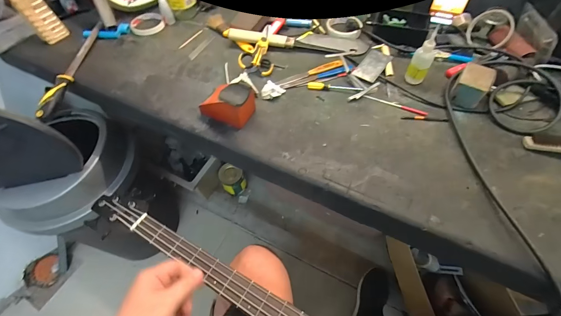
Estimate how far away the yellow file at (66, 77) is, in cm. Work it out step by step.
Edge pixels: (103, 25), (35, 116)
Real size ≈ 26.6 cm
Size in the image = √((103 − 35)² + (116 − 25)²) = 114 px
Focal length ≈ 270 px
Depth = focal length × real size / size in the image = 270 × 26.6 / 114 = 63.0 cm
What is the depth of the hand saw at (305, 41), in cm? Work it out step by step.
Edge pixels: (222, 33), (369, 47)
Real size ≈ 35.3 cm
Size in the image = √((369 − 222)² + (47 − 33)²) = 148 px
Depth = focal length × real size / size in the image = 270 × 35.3 / 148 = 64.4 cm
